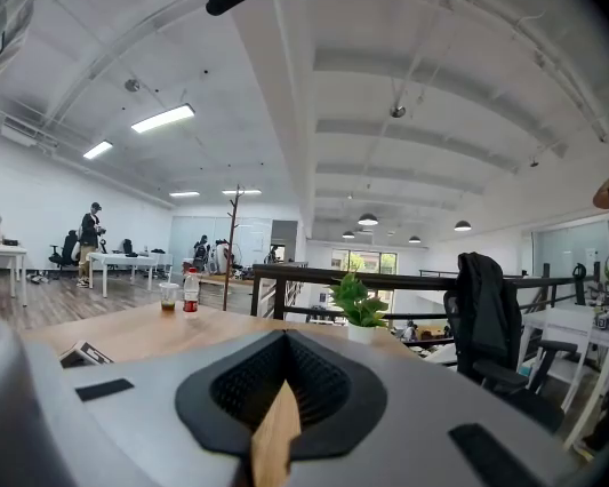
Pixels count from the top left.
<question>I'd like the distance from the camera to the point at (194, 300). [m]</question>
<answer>approximately 0.6 metres</answer>
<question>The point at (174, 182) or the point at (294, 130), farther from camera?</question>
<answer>the point at (174, 182)</answer>
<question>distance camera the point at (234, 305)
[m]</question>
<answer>approximately 3.2 metres</answer>
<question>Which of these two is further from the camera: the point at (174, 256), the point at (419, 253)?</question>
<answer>the point at (419, 253)</answer>
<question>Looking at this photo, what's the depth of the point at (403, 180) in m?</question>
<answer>approximately 4.2 metres</answer>
